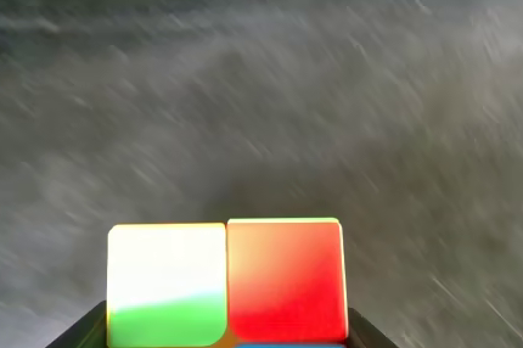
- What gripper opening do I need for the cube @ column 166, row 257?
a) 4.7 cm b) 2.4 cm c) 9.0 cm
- b) 2.4 cm
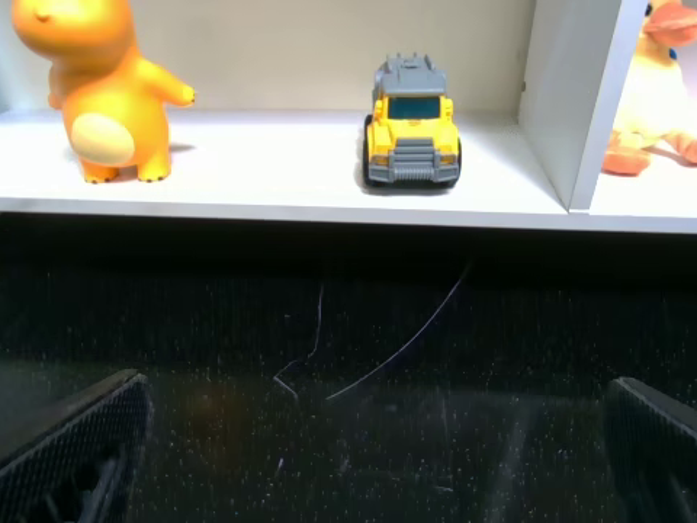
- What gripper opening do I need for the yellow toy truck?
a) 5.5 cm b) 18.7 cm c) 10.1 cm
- a) 5.5 cm
